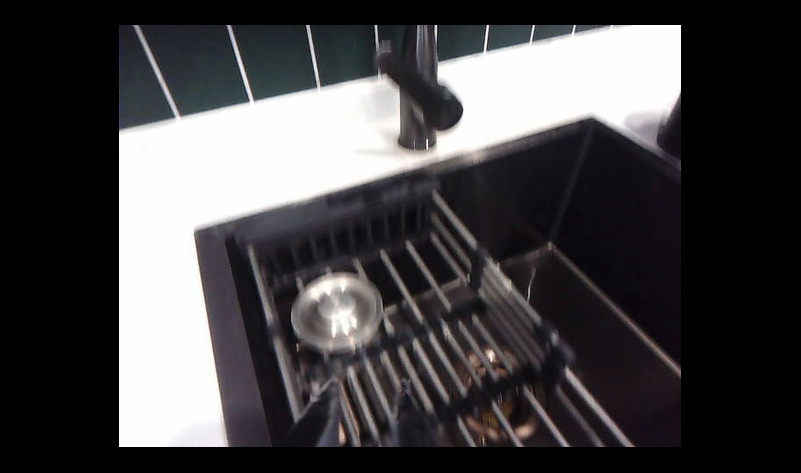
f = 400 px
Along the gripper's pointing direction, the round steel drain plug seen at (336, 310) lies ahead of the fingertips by 0.230 meters.
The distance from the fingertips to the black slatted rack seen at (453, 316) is 0.301 meters.
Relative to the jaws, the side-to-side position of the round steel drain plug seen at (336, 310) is 0.060 meters to the left.
